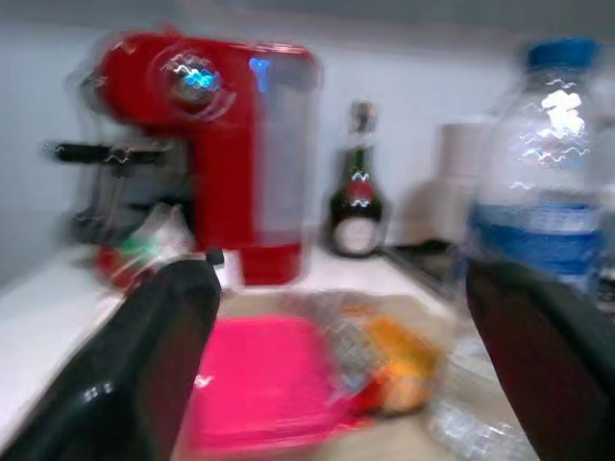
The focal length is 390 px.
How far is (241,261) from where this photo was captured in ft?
1.55

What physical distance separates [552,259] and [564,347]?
14.3 cm

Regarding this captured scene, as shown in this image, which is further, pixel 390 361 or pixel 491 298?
pixel 390 361

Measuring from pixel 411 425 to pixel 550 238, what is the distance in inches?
5.37

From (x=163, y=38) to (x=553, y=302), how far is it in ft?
1.44

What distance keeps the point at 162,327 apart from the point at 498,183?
0.19 m

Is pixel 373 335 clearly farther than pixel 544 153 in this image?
Yes

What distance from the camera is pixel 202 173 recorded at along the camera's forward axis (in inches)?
17.94

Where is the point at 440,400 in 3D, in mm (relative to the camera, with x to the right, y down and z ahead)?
(78, 103, 235)

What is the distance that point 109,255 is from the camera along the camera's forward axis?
46.0cm

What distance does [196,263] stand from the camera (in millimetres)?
90

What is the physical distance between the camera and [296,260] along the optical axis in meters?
0.49

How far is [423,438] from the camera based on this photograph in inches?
9.02

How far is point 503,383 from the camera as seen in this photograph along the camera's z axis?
0.09 m

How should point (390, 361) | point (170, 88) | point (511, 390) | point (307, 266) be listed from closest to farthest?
point (511, 390) < point (390, 361) < point (170, 88) < point (307, 266)

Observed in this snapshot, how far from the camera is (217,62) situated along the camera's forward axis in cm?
41.4

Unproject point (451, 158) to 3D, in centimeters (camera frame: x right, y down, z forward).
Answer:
(19.7, -10.0, 54.5)

